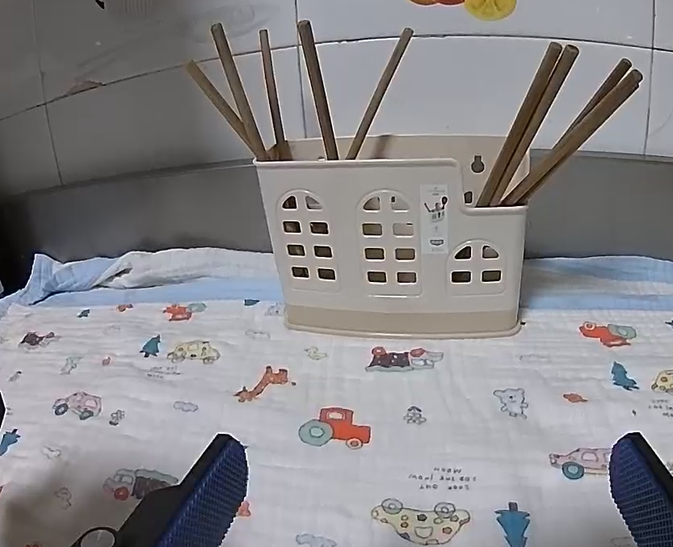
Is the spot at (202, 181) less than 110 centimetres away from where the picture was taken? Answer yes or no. Yes.
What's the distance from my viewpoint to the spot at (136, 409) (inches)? 13.5 inches.
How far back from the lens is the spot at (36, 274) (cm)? 55.5 centimetres.
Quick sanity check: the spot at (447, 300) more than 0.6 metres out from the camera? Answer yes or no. No.
